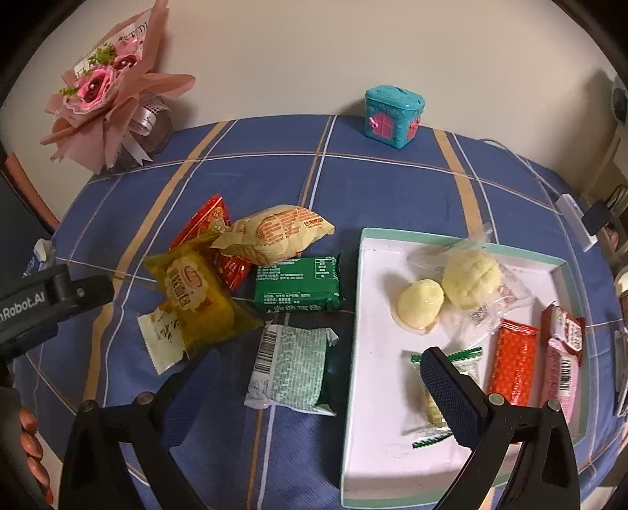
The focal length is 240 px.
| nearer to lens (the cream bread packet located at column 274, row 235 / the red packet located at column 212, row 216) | the cream bread packet |
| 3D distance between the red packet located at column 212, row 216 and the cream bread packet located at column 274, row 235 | 88 mm |
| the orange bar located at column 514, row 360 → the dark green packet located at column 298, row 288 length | 213 mm |
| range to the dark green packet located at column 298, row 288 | 192 mm |
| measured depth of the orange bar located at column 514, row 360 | 159 mm |
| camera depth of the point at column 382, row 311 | 202 mm |
